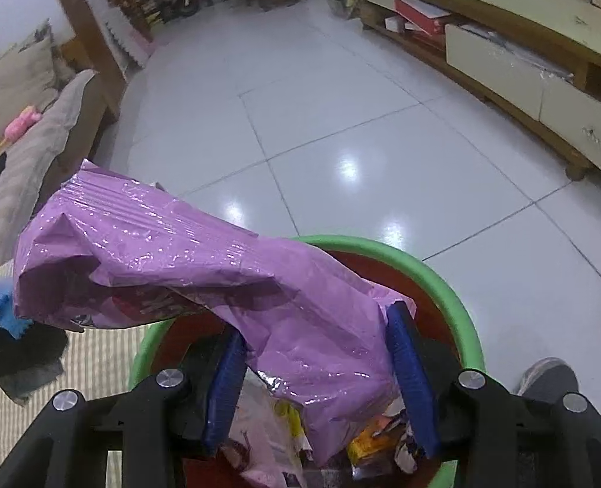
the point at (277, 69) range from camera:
168.4 cm
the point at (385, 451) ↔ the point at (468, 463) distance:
23.1 cm
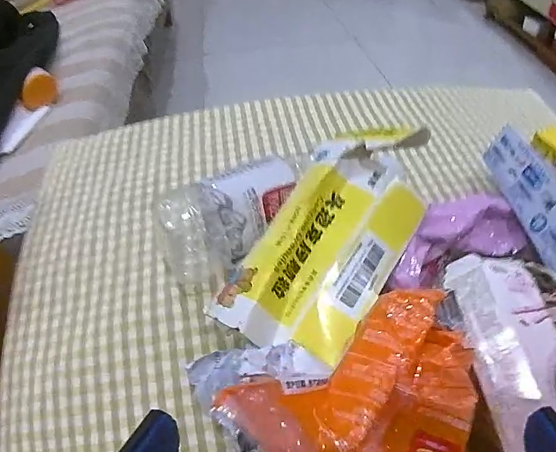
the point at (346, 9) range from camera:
184.2 cm
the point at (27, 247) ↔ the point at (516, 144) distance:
38.9 cm
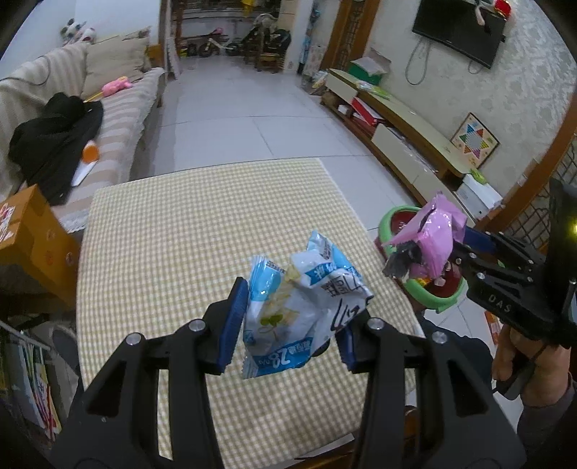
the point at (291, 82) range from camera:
238.0 cm
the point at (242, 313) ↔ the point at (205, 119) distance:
171.1 cm
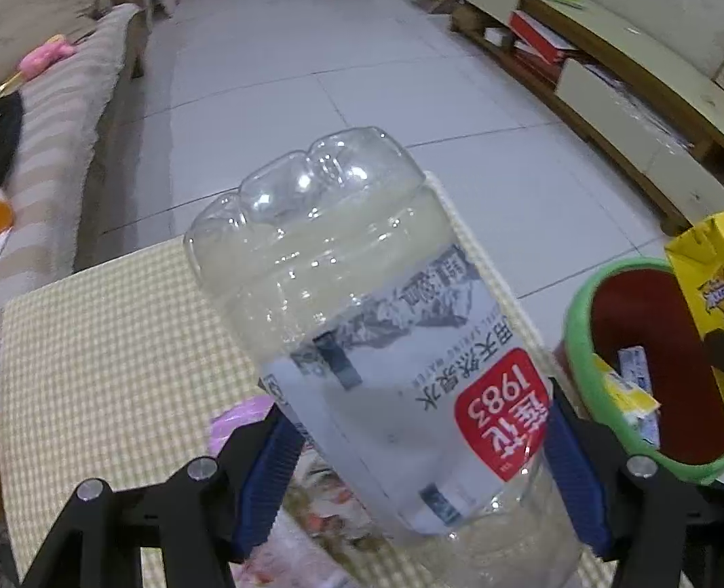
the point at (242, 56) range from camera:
160.8 cm
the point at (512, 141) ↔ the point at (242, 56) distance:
124.0 cm
